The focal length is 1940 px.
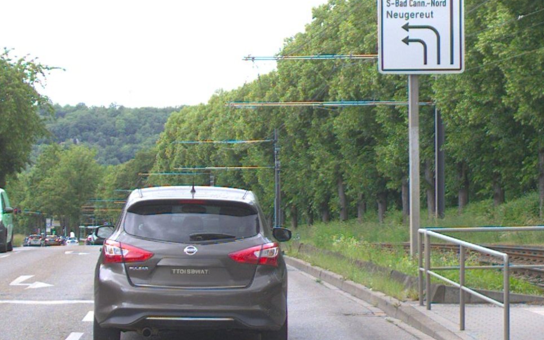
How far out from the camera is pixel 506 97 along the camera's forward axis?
69.4 meters

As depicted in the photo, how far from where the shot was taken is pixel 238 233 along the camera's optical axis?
16881mm

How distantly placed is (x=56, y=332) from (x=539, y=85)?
44327 millimetres

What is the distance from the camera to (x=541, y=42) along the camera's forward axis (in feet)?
205

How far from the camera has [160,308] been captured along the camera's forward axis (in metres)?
16.5

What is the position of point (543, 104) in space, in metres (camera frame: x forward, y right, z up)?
(66.12, 9.24, 2.22)

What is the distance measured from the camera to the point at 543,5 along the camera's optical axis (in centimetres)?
6367

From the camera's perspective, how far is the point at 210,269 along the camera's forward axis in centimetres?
1665

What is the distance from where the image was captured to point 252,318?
16562 mm

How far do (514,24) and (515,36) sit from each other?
2.14 ft

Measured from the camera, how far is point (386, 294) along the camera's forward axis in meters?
25.5

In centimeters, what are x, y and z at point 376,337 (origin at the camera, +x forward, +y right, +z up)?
(1939, 105, -167)

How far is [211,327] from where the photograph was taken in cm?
1654

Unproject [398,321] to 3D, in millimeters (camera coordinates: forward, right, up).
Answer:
(22059, 1446, -1710)

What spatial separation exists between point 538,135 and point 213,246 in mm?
55861
